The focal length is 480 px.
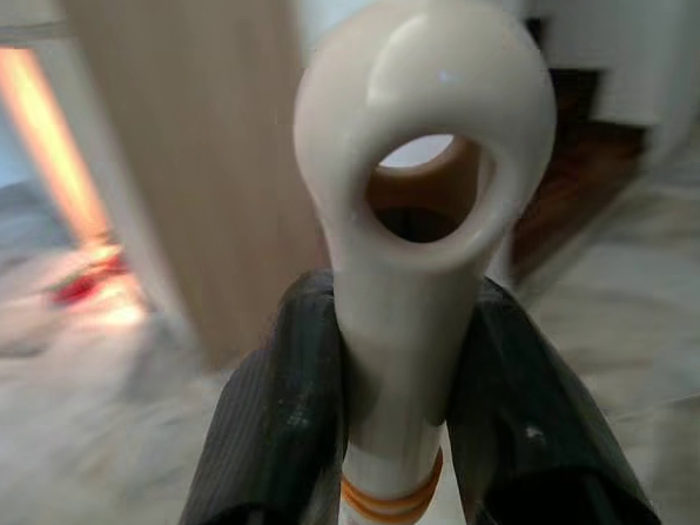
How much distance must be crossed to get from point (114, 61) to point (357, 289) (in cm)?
93.3

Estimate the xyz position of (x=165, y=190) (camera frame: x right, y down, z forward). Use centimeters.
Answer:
(-36.1, -14.0, 93.9)

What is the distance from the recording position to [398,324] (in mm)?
67

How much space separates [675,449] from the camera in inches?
35.25

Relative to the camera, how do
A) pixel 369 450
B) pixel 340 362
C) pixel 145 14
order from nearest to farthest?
pixel 340 362 → pixel 369 450 → pixel 145 14

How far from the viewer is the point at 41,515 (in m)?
0.937

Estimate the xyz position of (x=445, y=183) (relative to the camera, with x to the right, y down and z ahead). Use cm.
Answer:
(1.3, -1.1, 6.6)

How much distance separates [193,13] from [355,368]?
3.134 ft

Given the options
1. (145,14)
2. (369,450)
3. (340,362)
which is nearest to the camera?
(340,362)

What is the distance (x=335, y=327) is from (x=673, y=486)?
40.99 inches

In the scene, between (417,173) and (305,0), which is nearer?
(417,173)

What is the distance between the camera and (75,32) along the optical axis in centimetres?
79.7

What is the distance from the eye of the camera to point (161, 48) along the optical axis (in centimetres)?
85.3

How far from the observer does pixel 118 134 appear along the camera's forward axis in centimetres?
86.0

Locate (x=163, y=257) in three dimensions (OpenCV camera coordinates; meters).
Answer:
(-0.383, -0.010, 0.992)

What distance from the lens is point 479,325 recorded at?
6.8 centimetres

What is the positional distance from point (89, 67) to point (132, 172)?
185mm

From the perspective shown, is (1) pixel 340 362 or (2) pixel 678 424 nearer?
(1) pixel 340 362

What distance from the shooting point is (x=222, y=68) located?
0.918 meters

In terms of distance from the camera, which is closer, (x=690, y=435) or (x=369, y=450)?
(x=369, y=450)

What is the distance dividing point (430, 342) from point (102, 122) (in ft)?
3.109

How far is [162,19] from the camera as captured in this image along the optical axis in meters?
0.839

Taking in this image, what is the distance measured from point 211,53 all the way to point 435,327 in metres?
0.961
